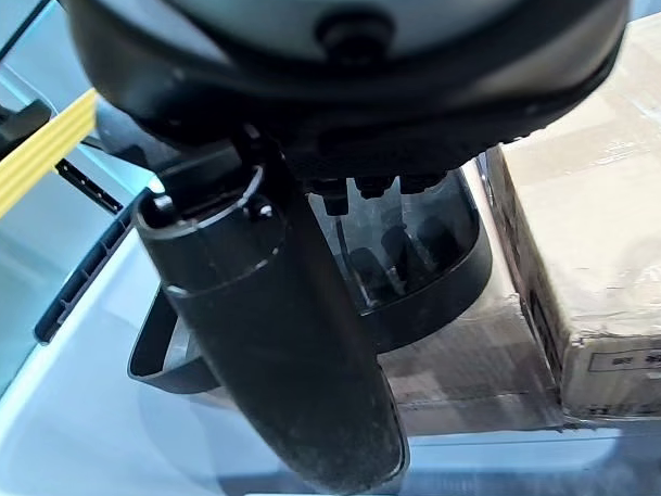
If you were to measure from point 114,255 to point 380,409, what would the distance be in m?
0.298

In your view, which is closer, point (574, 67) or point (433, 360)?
point (574, 67)

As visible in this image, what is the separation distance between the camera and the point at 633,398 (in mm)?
184

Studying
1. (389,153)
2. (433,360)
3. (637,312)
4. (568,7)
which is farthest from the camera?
(433,360)

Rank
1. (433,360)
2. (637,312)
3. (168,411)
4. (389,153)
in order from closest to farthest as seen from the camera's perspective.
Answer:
(389,153) → (637,312) → (433,360) → (168,411)

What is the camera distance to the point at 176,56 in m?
0.047

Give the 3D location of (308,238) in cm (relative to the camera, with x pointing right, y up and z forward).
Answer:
(-0.4, 0.2, 6.4)

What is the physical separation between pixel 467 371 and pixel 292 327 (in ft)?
0.590

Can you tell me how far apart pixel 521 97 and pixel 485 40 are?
0.011 metres

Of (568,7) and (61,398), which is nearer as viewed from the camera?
(568,7)

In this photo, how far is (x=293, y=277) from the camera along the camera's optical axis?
6.1cm

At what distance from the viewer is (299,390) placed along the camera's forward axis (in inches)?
2.75

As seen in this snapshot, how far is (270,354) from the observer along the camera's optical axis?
6.5 centimetres

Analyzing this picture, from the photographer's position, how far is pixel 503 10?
4.1cm

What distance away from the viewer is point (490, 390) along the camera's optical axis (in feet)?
0.717

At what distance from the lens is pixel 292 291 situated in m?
0.062

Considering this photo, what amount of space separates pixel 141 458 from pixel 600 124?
388 millimetres

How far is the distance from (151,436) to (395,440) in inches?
9.48

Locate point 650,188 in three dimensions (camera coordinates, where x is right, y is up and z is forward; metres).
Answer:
(0.168, 0.031, 0.168)

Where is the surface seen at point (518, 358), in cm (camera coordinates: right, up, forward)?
(10.9, -6.4, 18.6)

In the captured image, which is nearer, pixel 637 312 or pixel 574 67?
pixel 574 67

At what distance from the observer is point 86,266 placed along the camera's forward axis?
28.5cm

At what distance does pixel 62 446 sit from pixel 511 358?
284 millimetres
